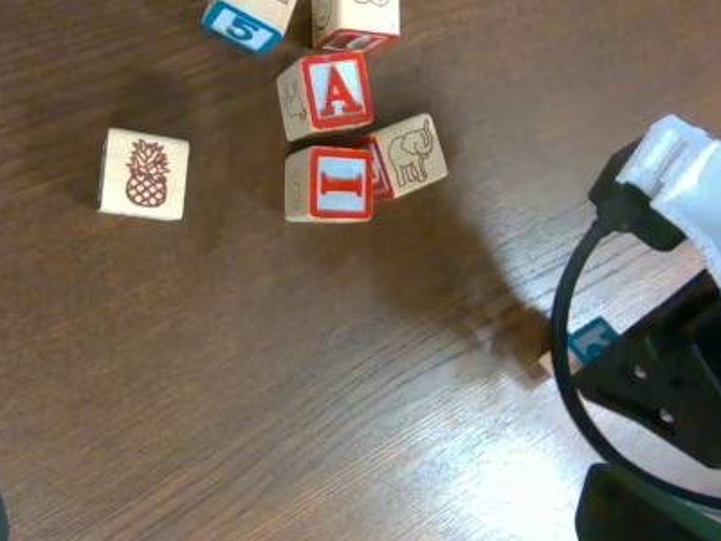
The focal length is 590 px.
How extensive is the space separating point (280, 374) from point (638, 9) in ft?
1.004

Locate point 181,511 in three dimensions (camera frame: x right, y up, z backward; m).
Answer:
(-0.081, -0.109, -0.254)

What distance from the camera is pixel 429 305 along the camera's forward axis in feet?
1.023

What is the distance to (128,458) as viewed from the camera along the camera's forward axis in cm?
24.3

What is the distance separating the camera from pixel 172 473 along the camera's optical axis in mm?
251

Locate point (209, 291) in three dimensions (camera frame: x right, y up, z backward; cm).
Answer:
(-6.8, -0.9, -25.8)

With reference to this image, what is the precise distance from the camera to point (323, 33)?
261 mm

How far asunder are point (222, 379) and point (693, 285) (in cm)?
20.2

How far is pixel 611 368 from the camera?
28.5cm

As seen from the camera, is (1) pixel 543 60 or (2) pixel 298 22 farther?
(1) pixel 543 60

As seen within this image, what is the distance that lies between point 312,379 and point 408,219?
94 millimetres

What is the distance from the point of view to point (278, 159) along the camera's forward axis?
10.68 inches

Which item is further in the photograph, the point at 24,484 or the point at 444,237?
the point at 444,237

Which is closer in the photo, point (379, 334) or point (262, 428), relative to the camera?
point (262, 428)

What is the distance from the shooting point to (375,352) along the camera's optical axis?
298 millimetres

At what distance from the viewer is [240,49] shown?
0.860ft

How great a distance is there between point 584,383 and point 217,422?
0.616 feet

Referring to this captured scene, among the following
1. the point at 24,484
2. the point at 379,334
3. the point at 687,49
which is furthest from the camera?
the point at 687,49

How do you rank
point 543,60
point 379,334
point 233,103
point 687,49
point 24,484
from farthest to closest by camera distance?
point 687,49 > point 543,60 > point 379,334 > point 233,103 > point 24,484

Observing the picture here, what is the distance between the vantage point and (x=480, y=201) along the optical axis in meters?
0.325

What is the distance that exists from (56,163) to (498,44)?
0.766 ft

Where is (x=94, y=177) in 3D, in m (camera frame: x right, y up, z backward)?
(-0.111, 0.039, -0.234)

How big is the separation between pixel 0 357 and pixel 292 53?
0.185 meters
